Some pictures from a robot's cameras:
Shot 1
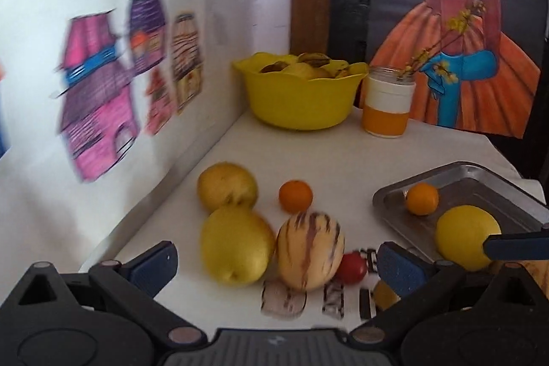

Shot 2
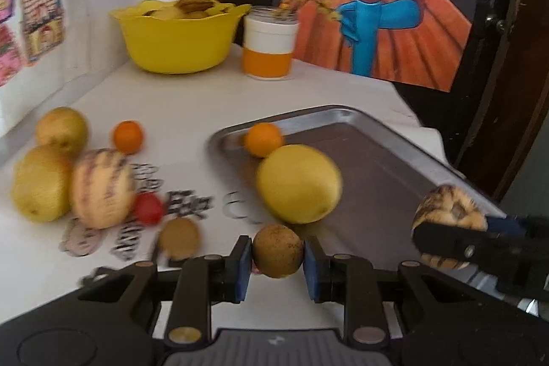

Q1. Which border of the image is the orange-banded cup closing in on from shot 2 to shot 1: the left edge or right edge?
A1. Right edge

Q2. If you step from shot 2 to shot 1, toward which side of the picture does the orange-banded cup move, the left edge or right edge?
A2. Right edge

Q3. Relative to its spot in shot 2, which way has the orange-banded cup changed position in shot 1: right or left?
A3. Right

